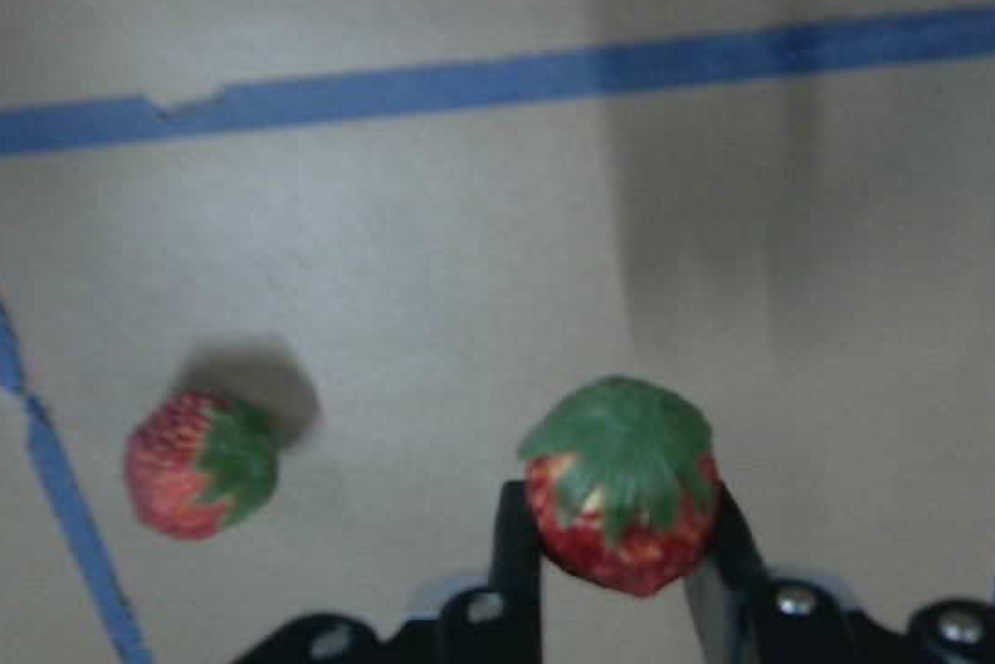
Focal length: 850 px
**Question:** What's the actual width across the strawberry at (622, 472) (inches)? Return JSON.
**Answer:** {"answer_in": 1.1}

